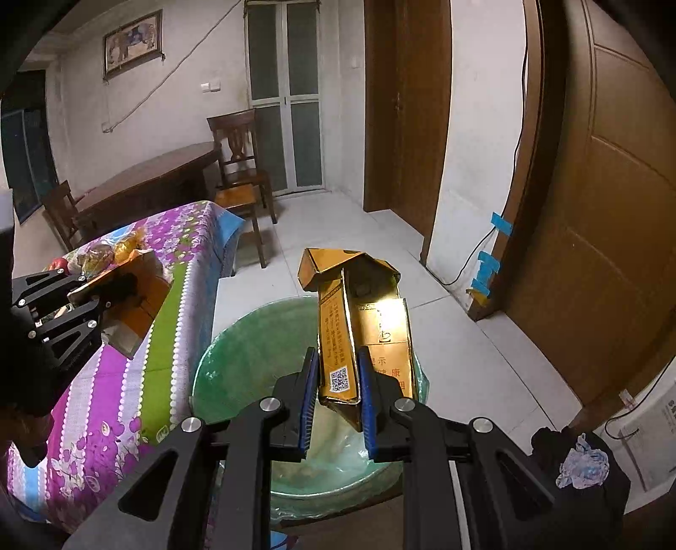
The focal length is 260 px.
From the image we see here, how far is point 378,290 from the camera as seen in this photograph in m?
0.16

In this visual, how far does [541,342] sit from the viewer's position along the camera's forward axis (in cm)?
101.5

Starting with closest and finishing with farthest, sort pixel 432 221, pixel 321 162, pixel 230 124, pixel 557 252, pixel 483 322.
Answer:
pixel 557 252 < pixel 483 322 < pixel 432 221 < pixel 230 124 < pixel 321 162

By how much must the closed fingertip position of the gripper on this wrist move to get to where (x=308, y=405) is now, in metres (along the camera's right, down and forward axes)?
(-0.011, 0.003, -0.049)

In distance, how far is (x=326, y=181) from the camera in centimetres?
258.4

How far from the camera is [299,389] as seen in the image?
89mm

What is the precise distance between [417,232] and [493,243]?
3.164 ft

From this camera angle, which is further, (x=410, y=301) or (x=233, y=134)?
(x=233, y=134)

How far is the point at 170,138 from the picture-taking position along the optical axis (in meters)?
1.65

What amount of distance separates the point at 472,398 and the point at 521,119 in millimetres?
1156

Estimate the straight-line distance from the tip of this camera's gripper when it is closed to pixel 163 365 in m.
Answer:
0.24

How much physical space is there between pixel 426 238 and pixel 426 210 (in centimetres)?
37.0

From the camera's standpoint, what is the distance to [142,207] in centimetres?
107.0

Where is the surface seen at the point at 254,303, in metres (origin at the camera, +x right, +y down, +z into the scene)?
(-0.467, 0.087, 1.403)

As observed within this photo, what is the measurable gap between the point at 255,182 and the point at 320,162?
2.901 ft

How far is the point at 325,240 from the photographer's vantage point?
1.87 m

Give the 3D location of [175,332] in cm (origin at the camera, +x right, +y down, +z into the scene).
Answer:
(-21.2, 5.8, 28.5)

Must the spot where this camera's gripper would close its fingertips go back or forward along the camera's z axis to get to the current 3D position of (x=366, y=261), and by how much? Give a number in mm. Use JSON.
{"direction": "forward", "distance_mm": 28}

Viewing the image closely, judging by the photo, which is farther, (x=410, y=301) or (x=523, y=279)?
(x=410, y=301)

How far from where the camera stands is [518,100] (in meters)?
0.60

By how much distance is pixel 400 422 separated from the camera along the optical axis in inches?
2.82

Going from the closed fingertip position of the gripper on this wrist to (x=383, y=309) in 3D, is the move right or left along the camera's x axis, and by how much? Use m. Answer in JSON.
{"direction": "right", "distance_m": 0.025}

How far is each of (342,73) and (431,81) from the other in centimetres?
104.4

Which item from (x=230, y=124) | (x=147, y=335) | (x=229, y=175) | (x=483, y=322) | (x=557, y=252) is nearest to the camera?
(x=147, y=335)

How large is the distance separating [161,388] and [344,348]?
0.24 metres

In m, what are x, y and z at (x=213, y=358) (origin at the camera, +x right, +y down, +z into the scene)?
(-0.135, 0.077, 0.249)

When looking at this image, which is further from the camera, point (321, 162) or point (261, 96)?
point (321, 162)
